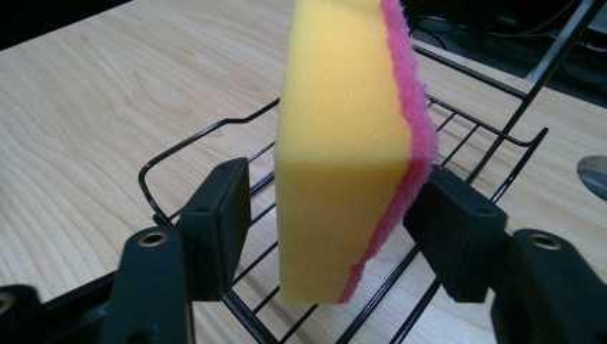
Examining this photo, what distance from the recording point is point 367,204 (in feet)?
0.190

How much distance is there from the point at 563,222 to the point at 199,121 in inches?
11.06

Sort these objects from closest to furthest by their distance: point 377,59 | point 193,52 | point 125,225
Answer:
point 377,59
point 125,225
point 193,52

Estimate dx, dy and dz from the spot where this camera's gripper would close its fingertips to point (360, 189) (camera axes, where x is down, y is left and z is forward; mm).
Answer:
(-3, -2, -51)

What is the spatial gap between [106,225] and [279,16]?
311mm

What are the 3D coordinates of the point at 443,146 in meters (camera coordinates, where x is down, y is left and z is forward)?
(-0.020, -0.112, 0.248)

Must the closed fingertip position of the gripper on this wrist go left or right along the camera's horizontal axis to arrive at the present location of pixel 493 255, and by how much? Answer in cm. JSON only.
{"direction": "right", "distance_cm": 3.6}

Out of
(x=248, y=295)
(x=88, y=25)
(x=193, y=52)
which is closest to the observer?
(x=248, y=295)

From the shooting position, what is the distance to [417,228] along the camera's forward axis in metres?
0.096

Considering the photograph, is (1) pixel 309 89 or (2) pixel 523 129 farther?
(2) pixel 523 129

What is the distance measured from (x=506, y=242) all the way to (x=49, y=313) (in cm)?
9.7

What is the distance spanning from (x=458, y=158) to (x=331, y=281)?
19.6 centimetres

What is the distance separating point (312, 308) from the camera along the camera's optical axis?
0.172 m

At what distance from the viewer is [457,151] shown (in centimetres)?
24.4

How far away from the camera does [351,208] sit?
0.205 ft

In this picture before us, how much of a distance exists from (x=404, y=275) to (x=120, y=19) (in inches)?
17.21

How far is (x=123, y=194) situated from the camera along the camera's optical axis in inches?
8.82

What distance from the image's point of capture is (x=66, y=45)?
13.95 inches

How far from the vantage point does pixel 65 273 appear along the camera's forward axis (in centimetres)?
18.8

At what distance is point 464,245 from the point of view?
0.074m

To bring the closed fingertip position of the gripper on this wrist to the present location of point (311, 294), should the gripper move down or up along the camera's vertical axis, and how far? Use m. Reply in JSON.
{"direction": "down", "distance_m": 0.030}

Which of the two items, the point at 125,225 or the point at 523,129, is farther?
the point at 523,129

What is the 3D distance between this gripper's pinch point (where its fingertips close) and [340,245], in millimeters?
41

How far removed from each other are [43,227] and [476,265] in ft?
0.837

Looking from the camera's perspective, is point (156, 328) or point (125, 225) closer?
point (156, 328)

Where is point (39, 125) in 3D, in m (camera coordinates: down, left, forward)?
(-0.041, 0.231, 0.271)

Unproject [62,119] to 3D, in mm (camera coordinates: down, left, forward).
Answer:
(-46, 215, 276)
